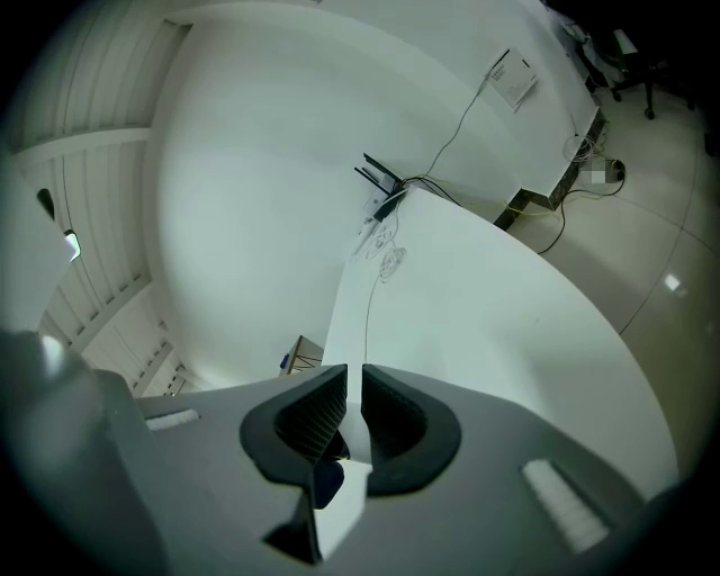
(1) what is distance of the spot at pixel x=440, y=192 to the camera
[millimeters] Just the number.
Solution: 682
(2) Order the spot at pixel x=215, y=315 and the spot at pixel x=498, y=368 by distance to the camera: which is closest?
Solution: spot at pixel x=498, y=368
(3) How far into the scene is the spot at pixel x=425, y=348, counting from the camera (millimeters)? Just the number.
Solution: 209
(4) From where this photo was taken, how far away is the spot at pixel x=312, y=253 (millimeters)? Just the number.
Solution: 1019
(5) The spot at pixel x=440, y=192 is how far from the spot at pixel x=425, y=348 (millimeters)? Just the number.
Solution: 739
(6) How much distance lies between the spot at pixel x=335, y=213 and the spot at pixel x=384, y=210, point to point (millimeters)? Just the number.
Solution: 336
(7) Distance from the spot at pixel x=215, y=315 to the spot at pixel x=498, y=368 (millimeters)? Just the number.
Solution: 2005
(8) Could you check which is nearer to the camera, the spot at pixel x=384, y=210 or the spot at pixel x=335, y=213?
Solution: spot at pixel x=384, y=210
